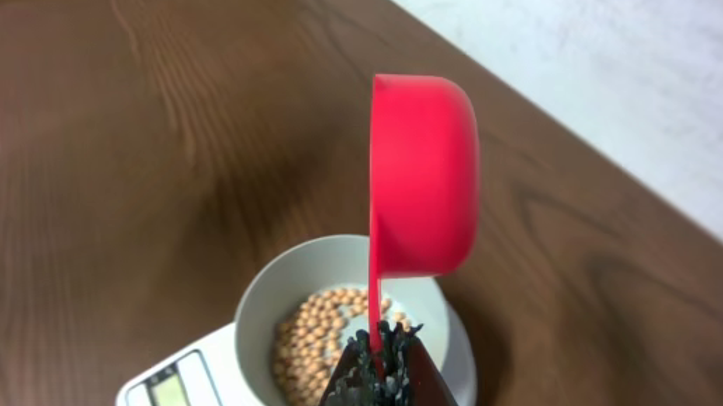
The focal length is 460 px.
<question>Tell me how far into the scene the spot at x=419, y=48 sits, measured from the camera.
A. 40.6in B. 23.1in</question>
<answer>B.</answer>
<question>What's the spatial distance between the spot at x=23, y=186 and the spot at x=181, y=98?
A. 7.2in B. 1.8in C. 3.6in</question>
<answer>A.</answer>
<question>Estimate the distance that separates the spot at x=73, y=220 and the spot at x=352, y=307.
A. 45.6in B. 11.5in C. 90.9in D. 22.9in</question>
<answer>B.</answer>
